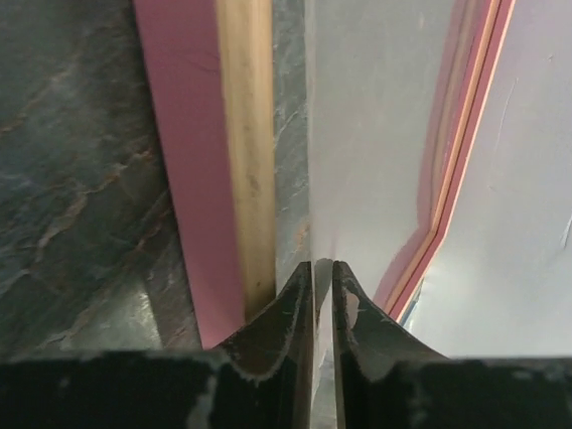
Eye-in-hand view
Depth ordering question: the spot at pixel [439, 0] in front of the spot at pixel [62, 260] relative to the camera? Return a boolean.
false

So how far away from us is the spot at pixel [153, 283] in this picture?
11.7 centimeters

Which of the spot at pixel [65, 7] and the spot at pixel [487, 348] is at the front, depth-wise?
the spot at pixel [65, 7]

